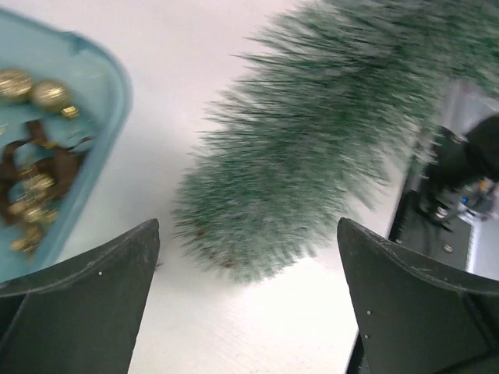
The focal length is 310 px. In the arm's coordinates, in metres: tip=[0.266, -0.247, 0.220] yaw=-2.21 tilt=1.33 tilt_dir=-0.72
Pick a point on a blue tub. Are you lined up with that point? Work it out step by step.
Blue tub: pixel (47, 52)
Spot straight below the gripper: (197, 283)
Error right in the image ≈ -0.183 m
Error up in the image ≈ 0.224 m
Image right, in the arm's axes = (cos(yaw), sin(yaw)) = (cos(-2.21), sin(-2.21)) = (-0.597, -0.803)
Image up, in the arm's axes = (-sin(yaw), cos(yaw)) = (0.803, -0.597)
Move = error right · image right + error up · image up = -0.183 · (-0.597, -0.803) + 0.224 · (0.803, -0.597) = (0.289, 0.013) m
Goal = tip + move = (0.266, -0.247) + (0.289, 0.013) = (0.555, -0.234) m
Length of the move = √(0.289² + 0.013²) = 0.289 m
Lined up (within 0.02 m)? 0.289 ≥ 0.02, so no
